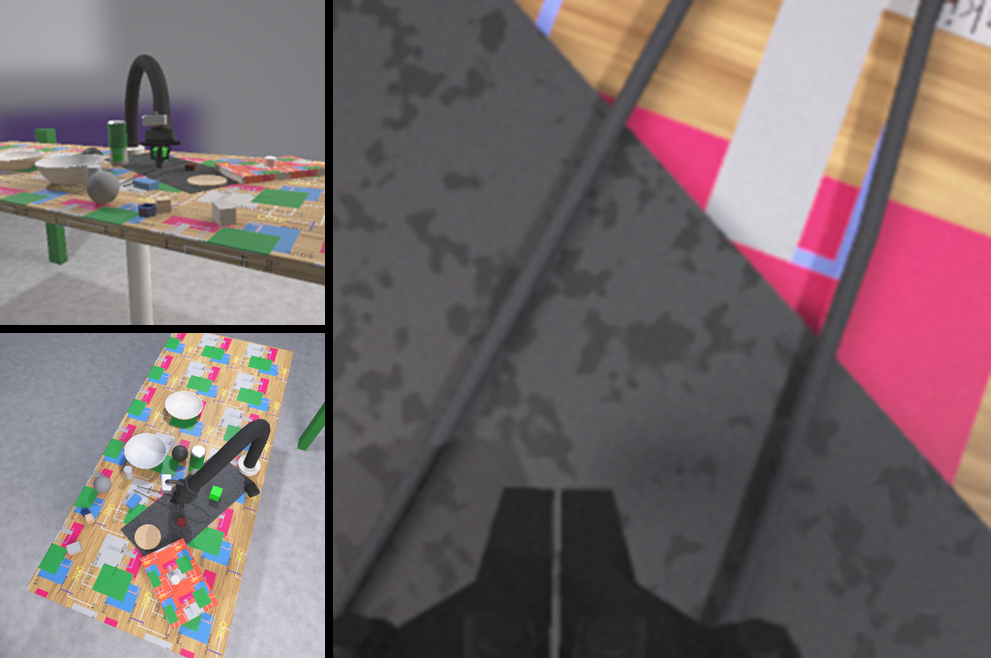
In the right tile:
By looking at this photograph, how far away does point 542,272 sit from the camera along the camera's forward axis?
126 mm

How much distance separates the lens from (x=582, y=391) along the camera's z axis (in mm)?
129

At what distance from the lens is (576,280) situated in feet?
0.424

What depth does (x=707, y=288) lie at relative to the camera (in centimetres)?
13.1

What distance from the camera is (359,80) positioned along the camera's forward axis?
0.127 m

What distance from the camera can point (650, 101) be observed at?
133 mm

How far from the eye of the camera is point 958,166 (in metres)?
0.138

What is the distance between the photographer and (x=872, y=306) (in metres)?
0.136
